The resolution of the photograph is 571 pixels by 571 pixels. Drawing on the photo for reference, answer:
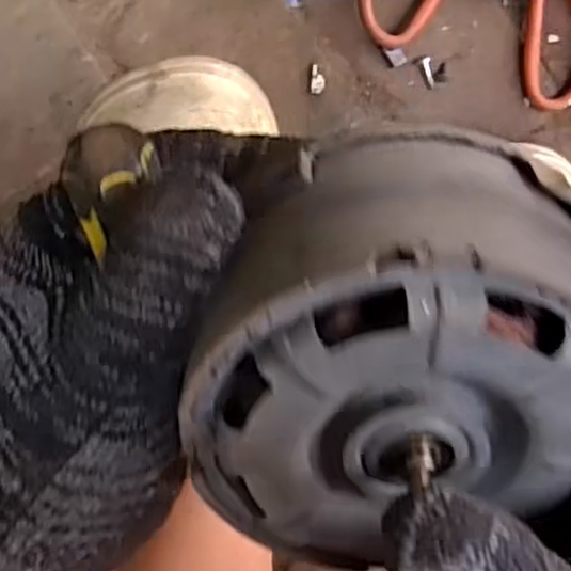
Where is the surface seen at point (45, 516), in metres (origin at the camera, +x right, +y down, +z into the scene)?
(-0.059, 0.057, 0.205)

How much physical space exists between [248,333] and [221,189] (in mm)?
30

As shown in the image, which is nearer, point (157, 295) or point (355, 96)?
point (157, 295)

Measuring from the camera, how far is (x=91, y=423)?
0.635 feet

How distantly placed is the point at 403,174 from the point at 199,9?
381mm

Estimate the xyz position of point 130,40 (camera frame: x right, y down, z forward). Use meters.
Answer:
(-0.097, -0.156, 0.503)

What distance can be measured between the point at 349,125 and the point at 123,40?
15.5cm

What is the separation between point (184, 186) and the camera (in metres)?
0.162

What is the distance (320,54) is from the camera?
0.514 meters

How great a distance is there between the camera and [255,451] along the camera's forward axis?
6.77 inches

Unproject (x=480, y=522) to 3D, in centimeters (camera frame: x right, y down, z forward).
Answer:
(3.1, 3.7, 12.6)

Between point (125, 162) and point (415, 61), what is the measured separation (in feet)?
1.244

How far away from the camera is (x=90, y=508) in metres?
0.205

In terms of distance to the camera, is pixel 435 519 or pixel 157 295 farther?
pixel 157 295

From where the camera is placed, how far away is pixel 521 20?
520 millimetres

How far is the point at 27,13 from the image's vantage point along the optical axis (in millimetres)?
495

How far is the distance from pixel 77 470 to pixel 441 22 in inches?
16.23

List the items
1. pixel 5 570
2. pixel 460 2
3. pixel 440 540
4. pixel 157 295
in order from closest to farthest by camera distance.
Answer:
pixel 440 540 → pixel 157 295 → pixel 5 570 → pixel 460 2

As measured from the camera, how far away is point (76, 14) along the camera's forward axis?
501mm

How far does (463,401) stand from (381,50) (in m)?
0.384

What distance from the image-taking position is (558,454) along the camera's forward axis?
0.561 ft

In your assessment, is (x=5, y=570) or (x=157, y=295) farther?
(x=5, y=570)

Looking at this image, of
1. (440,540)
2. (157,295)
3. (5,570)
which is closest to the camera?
(440,540)
